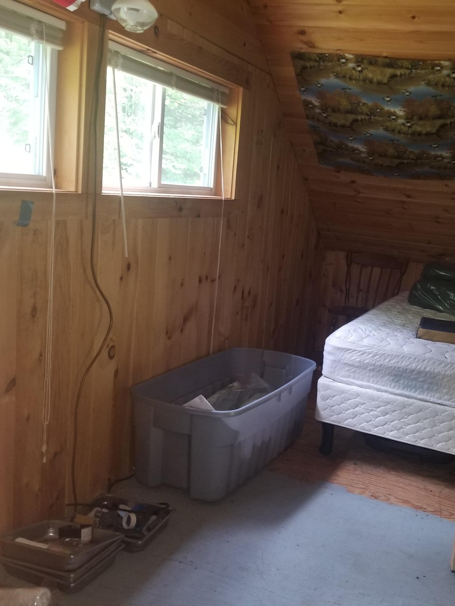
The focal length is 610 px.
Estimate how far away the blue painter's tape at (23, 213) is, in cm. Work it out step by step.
Edges: (28, 200), (22, 226)
Real size ~ 8.5 cm
Apparent size = sqrt((28 - 22)**2 + (226 - 200)**2) = 27 px
Depth = focal length * real size / apparent size = 610 * 8.5 / 27 = 192.0 cm
